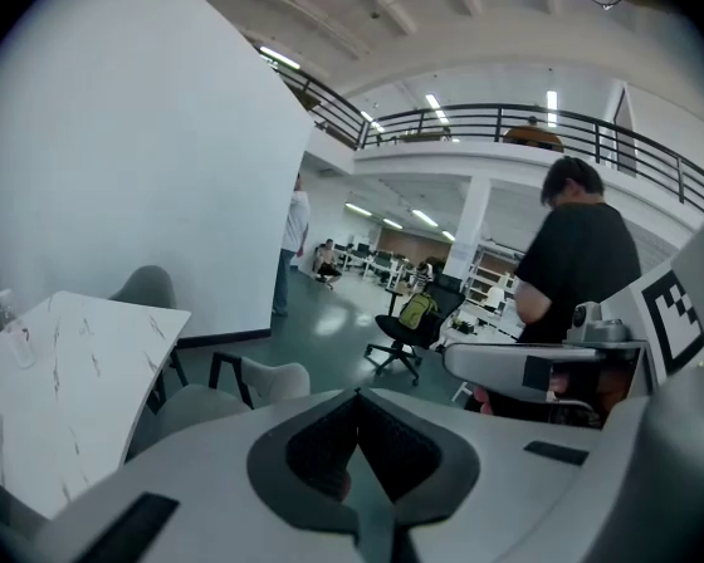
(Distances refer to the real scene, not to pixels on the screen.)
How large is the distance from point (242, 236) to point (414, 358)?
214.7cm

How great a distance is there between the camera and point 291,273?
14.348 ft

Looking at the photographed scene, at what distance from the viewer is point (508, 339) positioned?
4.934ft

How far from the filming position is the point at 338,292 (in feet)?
13.114

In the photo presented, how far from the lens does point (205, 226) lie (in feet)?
3.749

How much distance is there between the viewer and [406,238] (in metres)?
5.595

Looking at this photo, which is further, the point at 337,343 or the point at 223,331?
the point at 337,343

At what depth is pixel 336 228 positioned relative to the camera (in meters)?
5.295

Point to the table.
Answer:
(58,383)

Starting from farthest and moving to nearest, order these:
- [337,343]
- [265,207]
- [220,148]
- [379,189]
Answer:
[379,189] > [337,343] > [265,207] > [220,148]

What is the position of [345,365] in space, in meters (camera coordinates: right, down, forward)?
(-0.069, 0.803, 1.721)

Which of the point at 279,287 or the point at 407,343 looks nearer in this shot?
the point at 407,343

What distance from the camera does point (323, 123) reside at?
9.877 ft

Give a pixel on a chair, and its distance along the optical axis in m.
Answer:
(257, 383), 0.595 m

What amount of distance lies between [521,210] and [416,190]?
2.152 meters

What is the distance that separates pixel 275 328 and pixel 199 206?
55.22 inches

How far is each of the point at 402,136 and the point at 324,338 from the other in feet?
11.771

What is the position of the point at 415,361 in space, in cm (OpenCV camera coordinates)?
(73.2, 91.9, 201.0)

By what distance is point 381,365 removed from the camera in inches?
66.91
